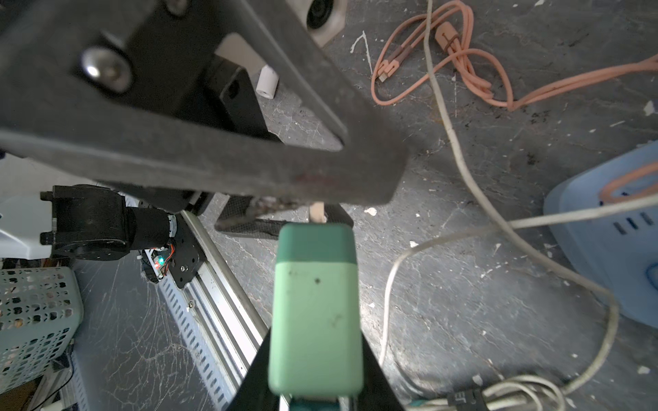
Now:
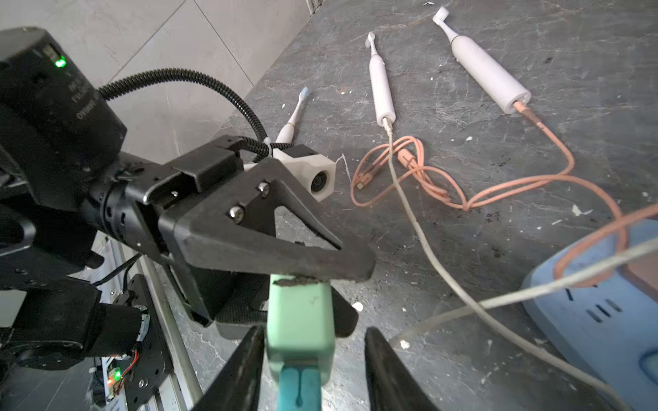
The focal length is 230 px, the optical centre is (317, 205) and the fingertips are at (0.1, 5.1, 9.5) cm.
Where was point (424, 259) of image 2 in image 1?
[449, 165]
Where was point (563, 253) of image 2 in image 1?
[614, 168]
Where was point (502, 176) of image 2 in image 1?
[568, 61]
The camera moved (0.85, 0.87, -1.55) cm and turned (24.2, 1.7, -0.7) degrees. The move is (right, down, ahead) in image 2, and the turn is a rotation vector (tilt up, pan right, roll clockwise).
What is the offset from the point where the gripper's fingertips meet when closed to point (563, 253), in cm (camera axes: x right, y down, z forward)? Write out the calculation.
In image 1: (614, 168)
Lens distortion: small
With the camera's turn undone = (614, 168) rotated by (-24.2, -1.7, 0.7) degrees = (604, 270)
Shift in x = 604 − 563 = 41 px
Pixels from centre = 604 − 317 = 287 px
Depth = (focal length × move right − pixels from centre × move ahead) / shift = (230 × 0.85 − 287 × (-1.55)) / 41 = (195.5 − (-444.85)) / 41 = 640.35 / 41 = 15.6 cm
Right of the camera ≈ 16.8 cm
Down from the camera ≈ 3.0 cm
From the fingertips = (right, down, depth) − fingertips = (16.8, 3.0, 15.6) − (0.1, 5.1, 9.5) = (16.7, -2.1, 6.1) cm
Between the fingers? no
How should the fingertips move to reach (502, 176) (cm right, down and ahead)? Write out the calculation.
In image 1: (568, 61)
Lens distortion: small, but non-square pixels can throw off triangulation
Depth by eye ≈ 23.2 cm
Right of the camera = (x − centre x) × depth / focal length = (502 − 317) × 23.2 / 230 = 18.7 cm
Down from the camera = (y − centre y) × depth / focal length = (176 − 205) × 23.2 / 230 = -2.9 cm
From the fingertips = (right, down, depth) − fingertips = (18.7, -2.9, 23.2) − (0.1, 5.1, 9.5) = (18.6, -8.0, 13.7) cm
Between the fingers? no
